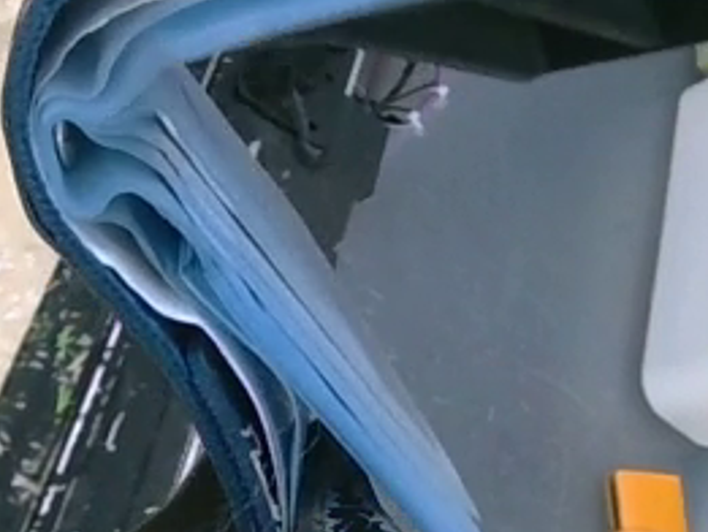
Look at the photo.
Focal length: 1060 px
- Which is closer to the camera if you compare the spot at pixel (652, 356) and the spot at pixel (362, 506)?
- the spot at pixel (362, 506)
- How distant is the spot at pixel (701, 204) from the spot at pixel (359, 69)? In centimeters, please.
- 32.0cm
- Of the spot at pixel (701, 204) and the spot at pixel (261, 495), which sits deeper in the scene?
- the spot at pixel (701, 204)
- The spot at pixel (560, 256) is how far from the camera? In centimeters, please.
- 78.1cm
